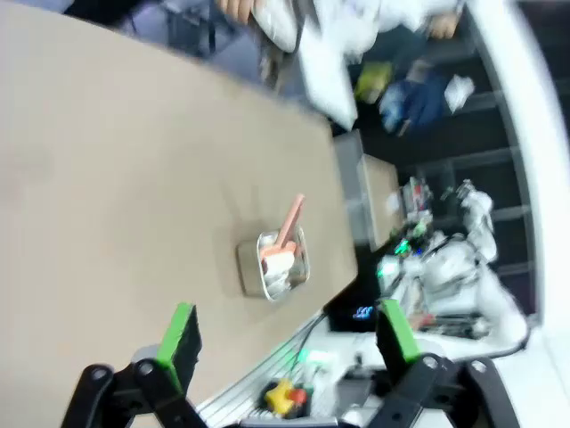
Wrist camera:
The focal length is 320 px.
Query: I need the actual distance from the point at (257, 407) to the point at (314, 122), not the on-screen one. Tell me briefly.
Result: Taking depth into account, the point at (257, 407) and the point at (314, 122) are 88.1 cm apart.
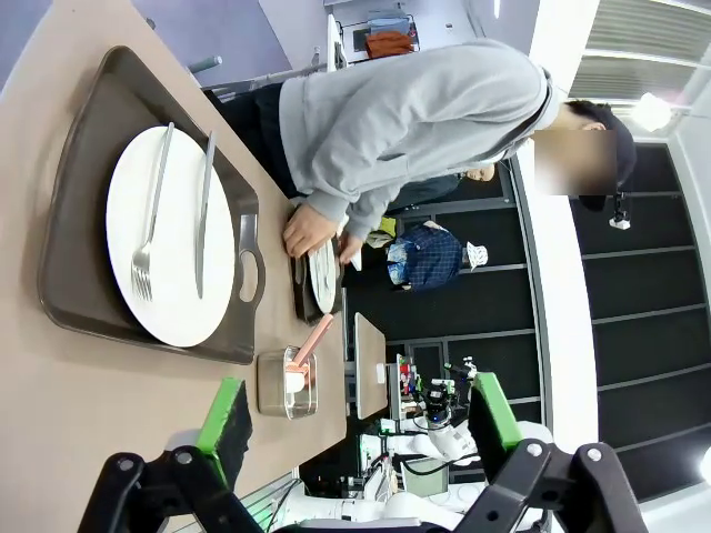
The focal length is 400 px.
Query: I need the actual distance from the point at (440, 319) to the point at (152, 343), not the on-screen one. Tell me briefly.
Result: Taking depth into account, the point at (440, 319) and the point at (152, 343) are 396.7 cm apart.
